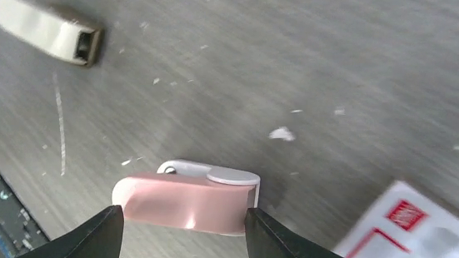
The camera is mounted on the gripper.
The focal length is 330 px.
Measured along its longest side, the small pink stapler is about 6.7 centimeters.
The depth of the small pink stapler is 14.7 centimeters.
The distance of the red-and-white box at x=401, y=221 from the small pink stapler at x=188, y=200 is about 8.4 centimeters.
The z-distance from the camera to the red-and-white box is 12.3 centimeters.
